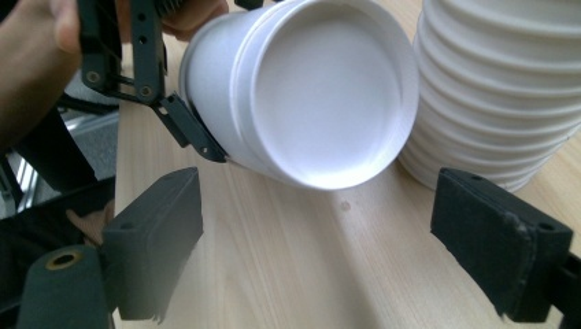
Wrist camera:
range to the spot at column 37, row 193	0.91 metres.
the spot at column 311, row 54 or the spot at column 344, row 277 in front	The spot at column 311, row 54.
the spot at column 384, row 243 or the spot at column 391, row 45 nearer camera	The spot at column 391, row 45.
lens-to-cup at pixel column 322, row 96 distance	0.09 metres.
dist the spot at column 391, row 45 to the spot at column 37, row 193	1.15 metres.
